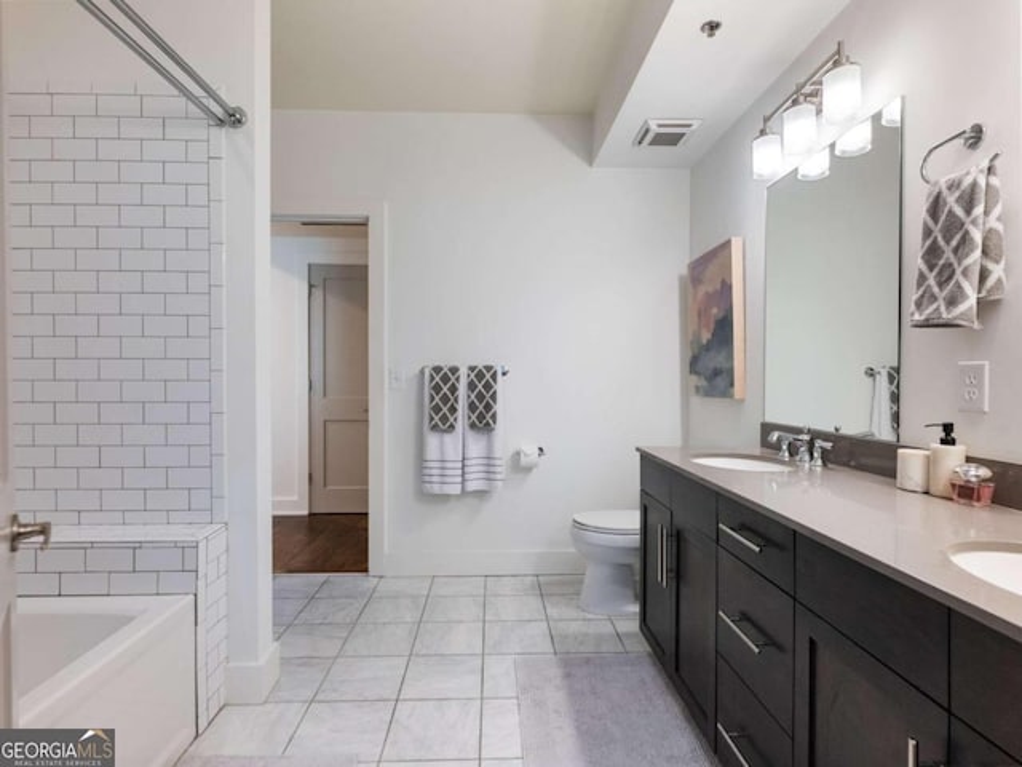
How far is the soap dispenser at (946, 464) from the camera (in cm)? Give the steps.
Edge pixels: (946, 421), (947, 498)
Actual size ≈ 17.8 cm
Size in pixels = sqrt((947 - 946)^2 + (498 - 421)^2) = 77 px
Focal length ≈ 540 px
Distance from the camera = focal length * actual size / size in pixels = 540 * 17.8 / 77 = 124.8 cm
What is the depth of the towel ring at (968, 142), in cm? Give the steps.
Edge pixels: (919, 173), (984, 126)
Actual size ≈ 18.5 cm
Size in pixels = sqrt((984 - 919)^2 + (173 - 126)^2) = 80 px
Distance from the camera = focal length * actual size / size in pixels = 540 * 18.5 / 80 = 124.9 cm
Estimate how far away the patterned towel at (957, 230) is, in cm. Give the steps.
Edge pixels: (972, 166), (971, 328)
Actual size ≈ 36.0 cm
Size in pixels = sqrt((972 - 971)^2 + (328 - 166)^2) = 162 px
Distance from the camera = focal length * actual size / size in pixels = 540 * 36.0 / 162 = 120.0 cm
